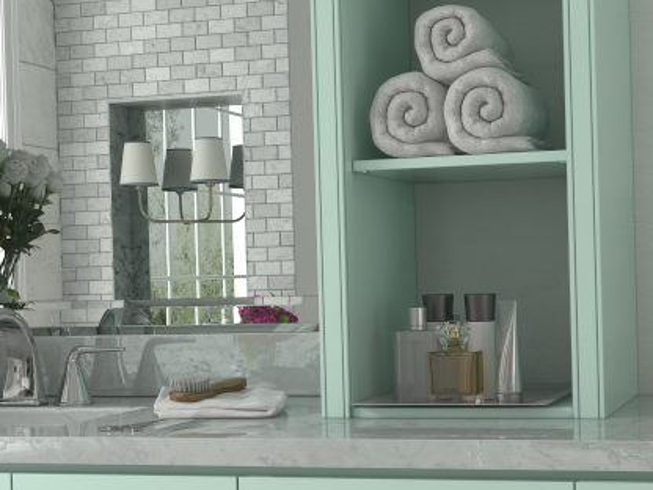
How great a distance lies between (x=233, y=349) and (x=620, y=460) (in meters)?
1.17

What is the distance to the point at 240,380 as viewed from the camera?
8.87ft

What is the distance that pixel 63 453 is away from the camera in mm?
2290

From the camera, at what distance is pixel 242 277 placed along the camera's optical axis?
2.97 m

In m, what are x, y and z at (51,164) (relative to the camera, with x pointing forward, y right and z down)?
(3.13, -0.61, -0.18)

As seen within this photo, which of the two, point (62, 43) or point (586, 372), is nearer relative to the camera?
point (586, 372)

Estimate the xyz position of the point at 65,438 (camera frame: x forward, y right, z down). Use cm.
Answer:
(229, -42, 32)

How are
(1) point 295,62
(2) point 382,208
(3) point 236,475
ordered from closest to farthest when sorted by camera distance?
(3) point 236,475 < (2) point 382,208 < (1) point 295,62

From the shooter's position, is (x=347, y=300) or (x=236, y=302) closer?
(x=347, y=300)

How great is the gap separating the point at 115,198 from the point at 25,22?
45cm

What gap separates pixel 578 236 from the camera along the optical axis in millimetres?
2294

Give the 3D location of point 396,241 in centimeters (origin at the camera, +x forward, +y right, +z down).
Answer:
(272, 14, -1)

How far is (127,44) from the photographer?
3073 millimetres

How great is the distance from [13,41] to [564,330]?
1.39m

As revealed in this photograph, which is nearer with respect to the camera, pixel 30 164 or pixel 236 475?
pixel 236 475

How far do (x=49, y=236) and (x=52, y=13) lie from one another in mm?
491

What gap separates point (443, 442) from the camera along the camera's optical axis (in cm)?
207

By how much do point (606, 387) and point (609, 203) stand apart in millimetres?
325

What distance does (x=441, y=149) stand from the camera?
2431mm

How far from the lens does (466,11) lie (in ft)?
7.94

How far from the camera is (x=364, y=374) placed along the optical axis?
252 centimetres

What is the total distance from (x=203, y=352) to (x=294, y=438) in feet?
2.84

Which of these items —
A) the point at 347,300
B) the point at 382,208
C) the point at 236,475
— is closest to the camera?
the point at 236,475
